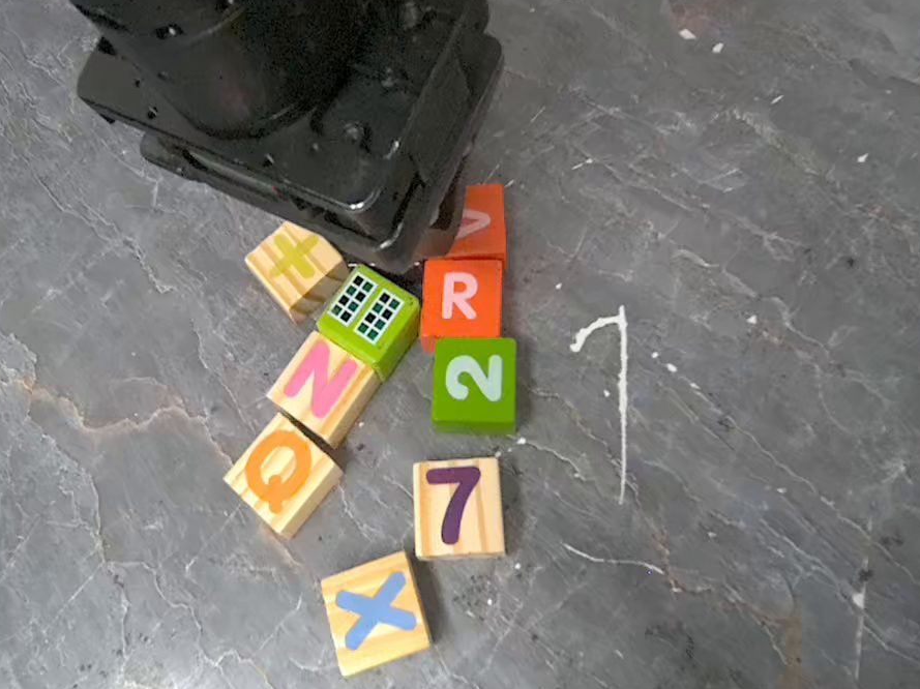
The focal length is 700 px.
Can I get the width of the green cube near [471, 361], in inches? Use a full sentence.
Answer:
The width across the green cube near [471, 361] works out to 1.1 in.
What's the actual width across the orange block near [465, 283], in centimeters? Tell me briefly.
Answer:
For the orange block near [465, 283], the width is 2.9 cm.
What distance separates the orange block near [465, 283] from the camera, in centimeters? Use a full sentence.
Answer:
The orange block near [465, 283] lies at roughly 25.8 cm from the camera.
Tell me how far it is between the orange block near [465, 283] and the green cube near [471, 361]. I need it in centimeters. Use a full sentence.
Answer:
The real-world distance between the orange block near [465, 283] and the green cube near [471, 361] is approximately 2.9 cm.
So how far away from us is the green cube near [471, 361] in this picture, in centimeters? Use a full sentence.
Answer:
The distance from the camera to the green cube near [471, 361] is 24.7 cm.
